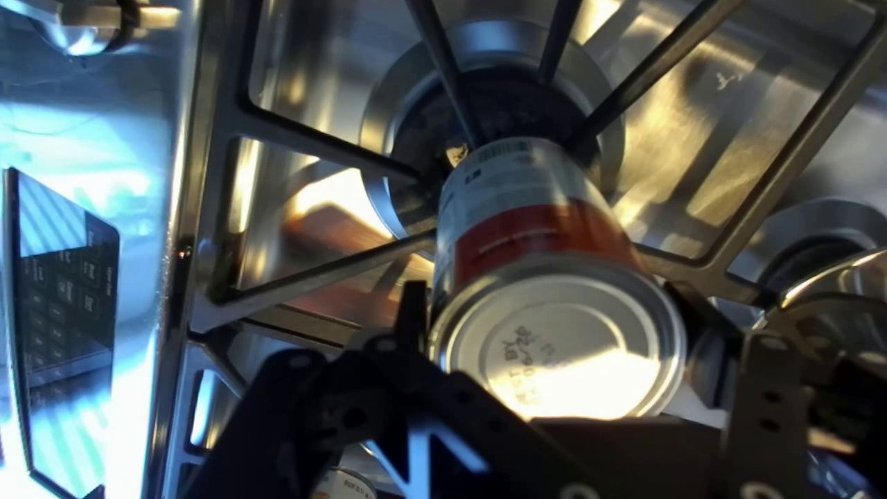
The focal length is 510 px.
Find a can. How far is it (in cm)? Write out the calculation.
Location: (558, 326)
Opposite edges: (435, 270), (662, 289)
Span in pixels = sqrt((662 - 435)^2 + (289 - 270)^2) = 228 px
Physical span ≈ 6.4 cm
Distance from the camera = focal length * physical span / span in pixels = 510 * 6.4 / 228 = 14.3 cm
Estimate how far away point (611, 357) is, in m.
0.142
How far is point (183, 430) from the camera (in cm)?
34.1
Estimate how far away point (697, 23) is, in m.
0.204
